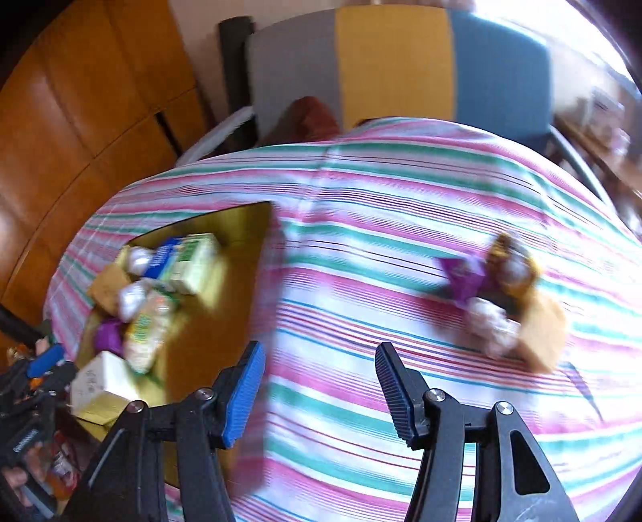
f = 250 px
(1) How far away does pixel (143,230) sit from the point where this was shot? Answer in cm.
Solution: 39.3 cm.
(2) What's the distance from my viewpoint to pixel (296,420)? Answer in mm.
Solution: 174 mm.
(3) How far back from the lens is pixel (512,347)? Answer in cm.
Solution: 15.5 cm.
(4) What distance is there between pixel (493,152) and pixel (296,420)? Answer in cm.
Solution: 41.0 cm.
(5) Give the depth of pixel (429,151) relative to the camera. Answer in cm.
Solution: 29.9 cm.
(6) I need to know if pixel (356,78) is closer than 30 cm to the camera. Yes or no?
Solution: No.
